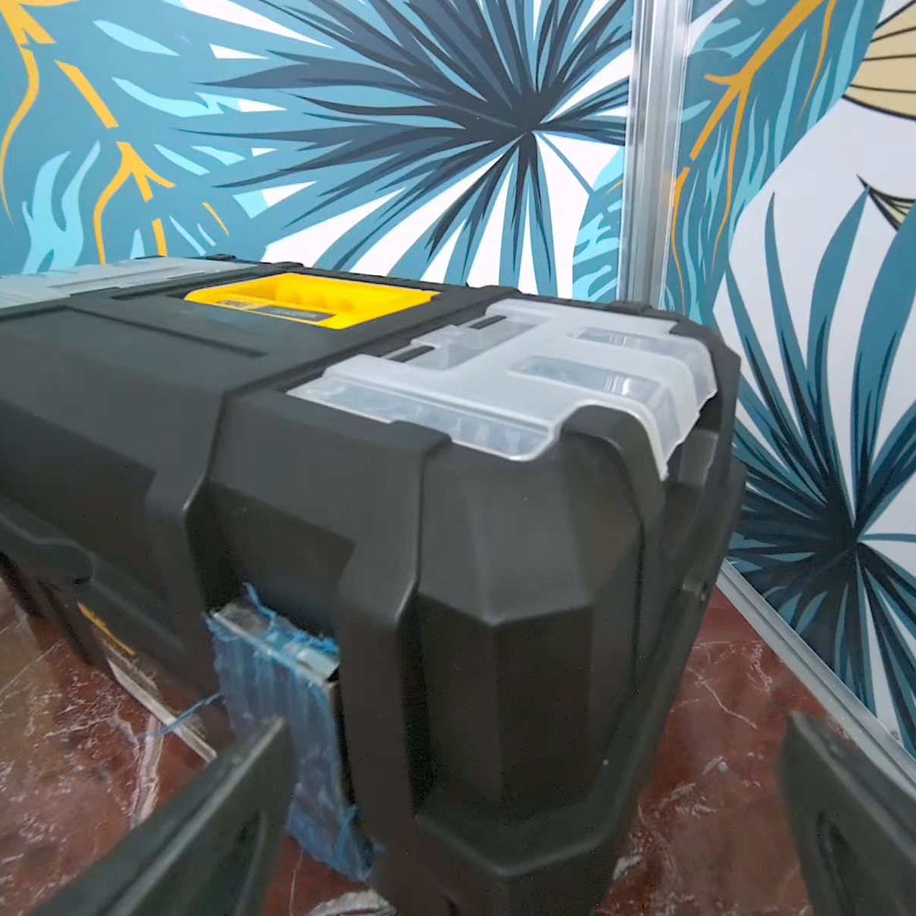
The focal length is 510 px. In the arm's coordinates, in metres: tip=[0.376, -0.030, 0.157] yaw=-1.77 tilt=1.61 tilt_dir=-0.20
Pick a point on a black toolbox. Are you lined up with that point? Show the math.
Black toolbox: at (291, 476)
Going straight down, the gripper lands at: (541, 851)
Gap right in the picture ≈ -0.058 m
Gap up in the picture ≈ 0.042 m
Picture right, in the arm's axes = (cos(yaw), sin(yaw)) = (cos(-1.77), sin(-1.77)) = (-0.198, -0.980)
Picture up, in the arm's axes = (-sin(yaw), cos(yaw)) = (0.980, -0.198)
Move = gap right × picture right + gap up × picture up = -0.058 × (-0.198, -0.980) + 0.042 × (0.980, -0.198) = (0.053, 0.049) m
New position = tip + move = (0.376, -0.030) + (0.053, 0.049) = (0.429, 0.019) m
Length of the move = √(0.053² + 0.049²) = 0.072 m
Lined up (within 0.02 m)? 0.072 ≥ 0.02, so no
